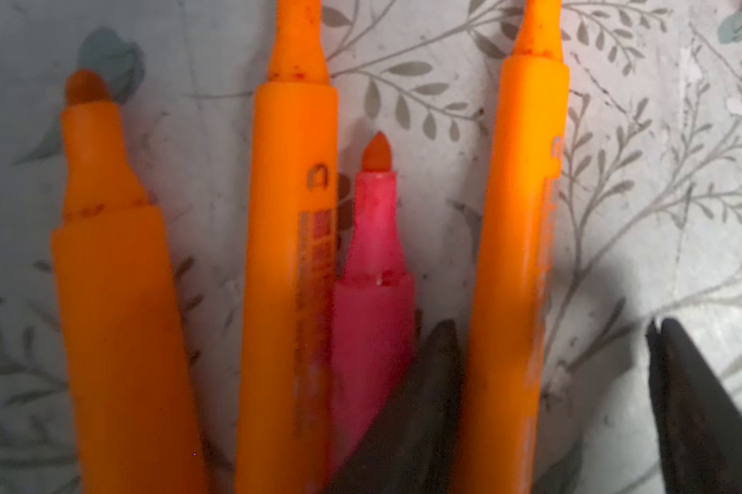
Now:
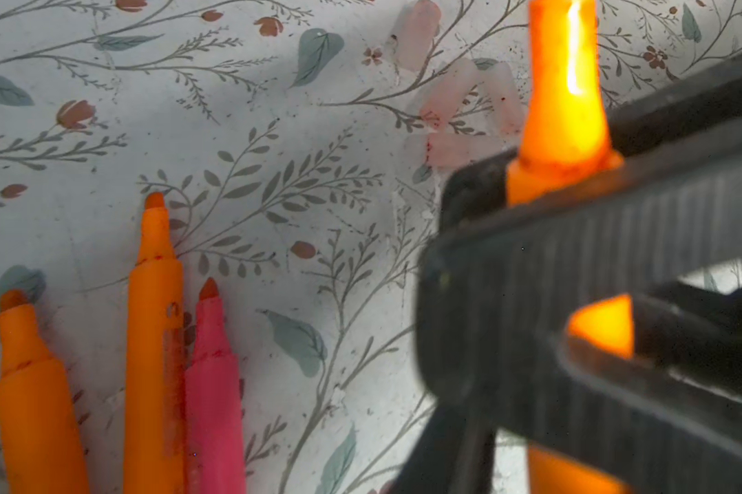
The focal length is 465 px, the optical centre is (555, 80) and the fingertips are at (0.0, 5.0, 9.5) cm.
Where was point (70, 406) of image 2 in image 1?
[171, 283]
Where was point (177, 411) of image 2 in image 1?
[319, 352]
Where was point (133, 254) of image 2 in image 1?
[265, 57]
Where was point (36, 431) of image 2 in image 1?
[109, 320]
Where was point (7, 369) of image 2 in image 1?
[69, 210]
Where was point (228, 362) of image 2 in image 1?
[400, 292]
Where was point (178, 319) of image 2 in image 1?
[327, 192]
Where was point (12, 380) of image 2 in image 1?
[76, 232]
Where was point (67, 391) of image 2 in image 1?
[167, 256]
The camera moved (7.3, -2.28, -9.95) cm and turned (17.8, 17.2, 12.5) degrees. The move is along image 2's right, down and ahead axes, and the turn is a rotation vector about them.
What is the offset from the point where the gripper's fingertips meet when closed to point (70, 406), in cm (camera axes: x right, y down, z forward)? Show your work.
Same point in image 1: (171, 283)
Lens distortion: small
Corrected for the turn = (171, 283) rotated by (-17.8, -17.2, -12.5) degrees = (-252, 850)
Shift in y = 850 - 406 = 444 px
Pixels from centre = 850 - 80 = 770 px
Depth = (focal length * move down - pixels from centre * move ahead) / shift = (465 * (-2.28) - 770 * (-9.95)) / 444 = (-1060.2 - (-7661.5)) / 444 = 6601.3 / 444 = 14.9 cm
Right of the camera ~ -15.6 cm
Down from the camera ~ 9.9 cm
From the fingertips = (right, down, depth) - fingertips = (-15.6, 9.9, 14.9) - (0.0, 5.0, 9.5) = (-15.6, 4.9, 5.4) cm
Between the fingers? no
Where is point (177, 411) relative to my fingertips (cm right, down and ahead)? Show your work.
Same point in image 1: (319, 352)
Lens distortion: small
Corrected for the turn = (319, 352) rotated by (-17.8, -17.2, -12.5) degrees = (98, 836)
Shift in y = 836 - 411 = 425 px
Pixels from centre = 836 - 80 = 756 px
Depth = (focal length * move down - pixels from centre * move ahead) / shift = (465 * (-2.28) - 756 * (-9.95)) / 425 = (-1060.2 - (-7522.2)) / 425 = 6462 / 425 = 15.2 cm
Right of the camera ~ -12.4 cm
Down from the camera ~ 10.2 cm
From the fingertips = (right, down, depth) - fingertips = (-12.4, 10.2, 15.2) - (0.0, 5.0, 9.5) = (-12.4, 5.2, 5.7) cm
Between the fingers? no
